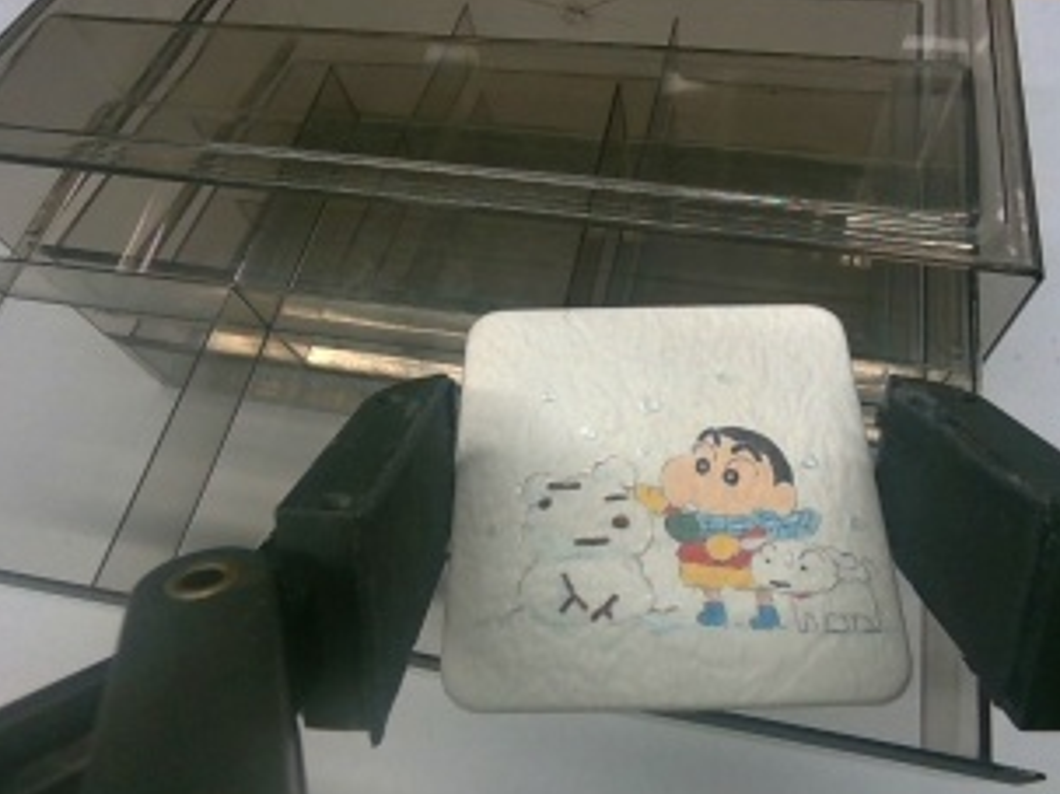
> Determine whether the small illustrated card is narrower than 2 cm.
No.
> Camera distance of the small illustrated card? Round it.
Looking through the camera, the small illustrated card is about 8 cm away.
